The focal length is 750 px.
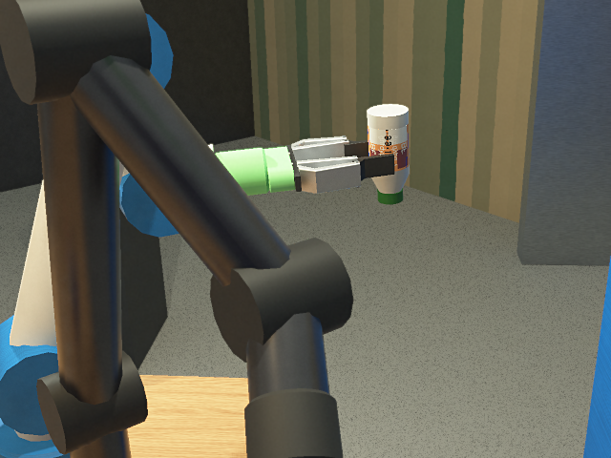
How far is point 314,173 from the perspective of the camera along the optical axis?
80.0cm

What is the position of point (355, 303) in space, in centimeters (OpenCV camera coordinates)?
(18.7, 28.0, 278.9)

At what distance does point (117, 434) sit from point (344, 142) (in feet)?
1.377

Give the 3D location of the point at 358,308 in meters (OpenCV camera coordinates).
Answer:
(0.195, 0.294, 2.754)

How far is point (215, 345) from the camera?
2.537 meters

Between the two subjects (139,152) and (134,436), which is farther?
(134,436)

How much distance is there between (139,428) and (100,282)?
35.8cm

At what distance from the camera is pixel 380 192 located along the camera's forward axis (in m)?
0.871

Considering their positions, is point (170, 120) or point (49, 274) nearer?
point (170, 120)

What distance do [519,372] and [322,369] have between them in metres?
2.025

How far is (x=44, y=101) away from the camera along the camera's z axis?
44.2 centimetres

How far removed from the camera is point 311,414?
42.7 centimetres

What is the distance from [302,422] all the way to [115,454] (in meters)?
0.268

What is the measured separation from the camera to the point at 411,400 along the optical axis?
2216 mm

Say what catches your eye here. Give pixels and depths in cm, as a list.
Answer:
- bottle (389, 141): 82.7 cm

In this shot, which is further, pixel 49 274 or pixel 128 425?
pixel 49 274

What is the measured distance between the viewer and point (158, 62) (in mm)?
667

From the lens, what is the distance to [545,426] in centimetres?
208.1
